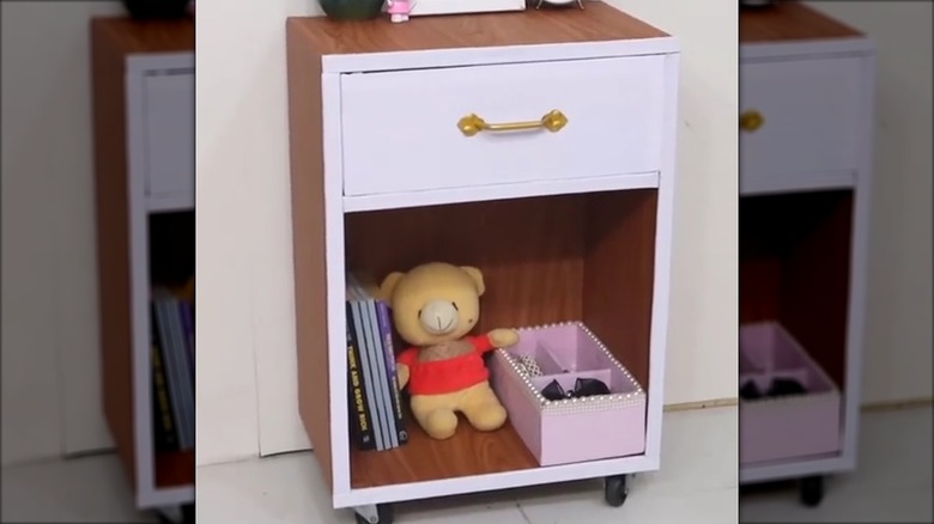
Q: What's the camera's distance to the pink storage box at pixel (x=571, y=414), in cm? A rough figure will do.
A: 278 centimetres
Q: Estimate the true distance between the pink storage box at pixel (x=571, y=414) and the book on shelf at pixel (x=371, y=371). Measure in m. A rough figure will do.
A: 0.27 metres
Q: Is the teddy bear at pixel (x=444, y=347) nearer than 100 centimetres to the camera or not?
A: no
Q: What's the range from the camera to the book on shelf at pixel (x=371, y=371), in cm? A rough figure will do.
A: 278 centimetres
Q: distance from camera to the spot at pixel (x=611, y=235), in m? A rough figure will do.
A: 2.87 metres
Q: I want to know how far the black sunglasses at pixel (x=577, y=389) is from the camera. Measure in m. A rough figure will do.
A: 2.88 metres
